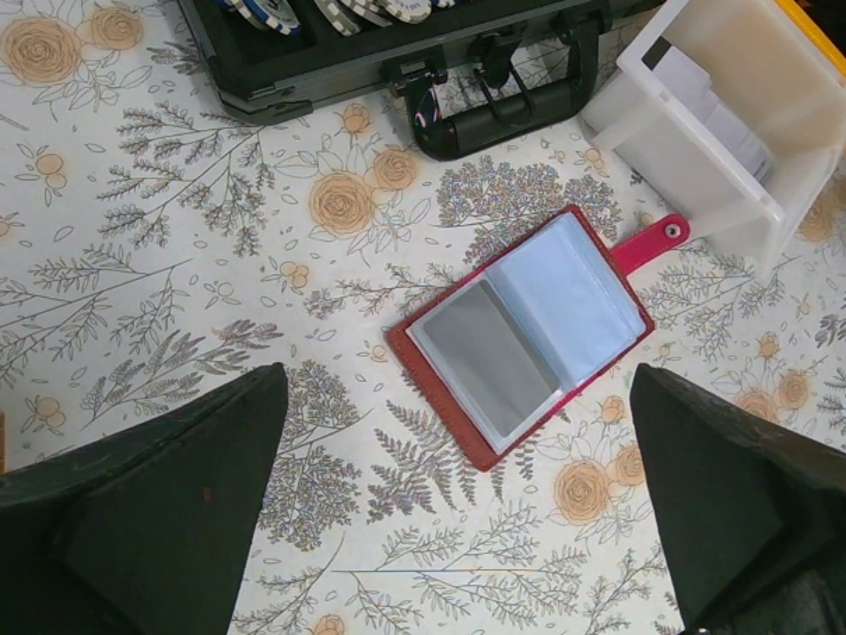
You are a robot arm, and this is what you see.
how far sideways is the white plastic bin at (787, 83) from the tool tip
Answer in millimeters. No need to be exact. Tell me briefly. 222 mm to the right or so.
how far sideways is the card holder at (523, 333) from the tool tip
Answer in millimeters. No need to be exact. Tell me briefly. 35 mm to the right or so.
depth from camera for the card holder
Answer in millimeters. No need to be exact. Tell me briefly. About 382 mm from the camera.
